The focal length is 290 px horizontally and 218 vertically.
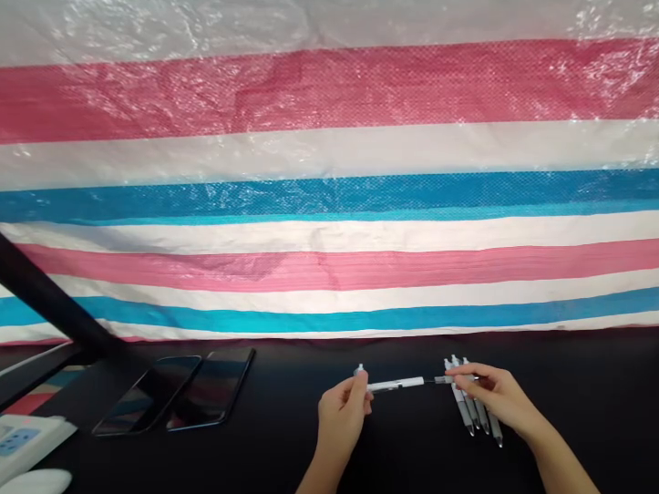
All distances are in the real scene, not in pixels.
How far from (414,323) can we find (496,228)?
9.65 inches

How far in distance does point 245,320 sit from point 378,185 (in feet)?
1.205

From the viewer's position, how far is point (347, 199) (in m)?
0.324

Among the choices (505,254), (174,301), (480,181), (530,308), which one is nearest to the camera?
(480,181)

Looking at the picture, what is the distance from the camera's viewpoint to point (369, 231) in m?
0.362

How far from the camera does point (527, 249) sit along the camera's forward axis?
0.323 m

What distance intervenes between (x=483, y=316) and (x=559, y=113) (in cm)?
36.1

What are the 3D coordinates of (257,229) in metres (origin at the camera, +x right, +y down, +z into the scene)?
(-0.085, -0.027, 0.407)

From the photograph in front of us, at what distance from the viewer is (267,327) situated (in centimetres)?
50.9

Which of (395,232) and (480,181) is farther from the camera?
(395,232)

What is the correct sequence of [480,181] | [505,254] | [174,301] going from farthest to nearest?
[174,301], [505,254], [480,181]

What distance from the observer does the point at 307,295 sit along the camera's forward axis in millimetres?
429

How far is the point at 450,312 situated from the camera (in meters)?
0.416

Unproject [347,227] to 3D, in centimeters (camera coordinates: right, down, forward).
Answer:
(2.4, -3.2, 36.7)

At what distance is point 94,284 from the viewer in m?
0.552

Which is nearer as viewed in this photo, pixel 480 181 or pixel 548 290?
pixel 480 181

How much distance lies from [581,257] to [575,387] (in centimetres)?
49.0

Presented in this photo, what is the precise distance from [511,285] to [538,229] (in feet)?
0.384

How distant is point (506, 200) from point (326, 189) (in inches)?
7.74

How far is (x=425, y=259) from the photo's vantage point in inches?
14.11

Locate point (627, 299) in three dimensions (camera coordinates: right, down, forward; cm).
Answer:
(48.8, 11.2, 36.2)

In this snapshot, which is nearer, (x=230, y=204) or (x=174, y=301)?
(x=230, y=204)

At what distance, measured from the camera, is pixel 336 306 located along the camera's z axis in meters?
0.436
